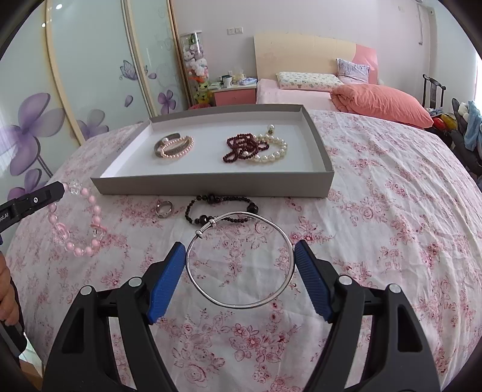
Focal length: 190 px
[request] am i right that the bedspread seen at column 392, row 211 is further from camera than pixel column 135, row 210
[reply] no
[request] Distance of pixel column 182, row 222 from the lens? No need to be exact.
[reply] 7 inches
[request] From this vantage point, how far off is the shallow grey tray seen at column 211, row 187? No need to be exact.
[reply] 8 inches
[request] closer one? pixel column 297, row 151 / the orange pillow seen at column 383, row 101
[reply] pixel column 297, row 151
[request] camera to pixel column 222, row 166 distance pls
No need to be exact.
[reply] 9 inches
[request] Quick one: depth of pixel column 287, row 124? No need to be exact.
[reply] 12 inches
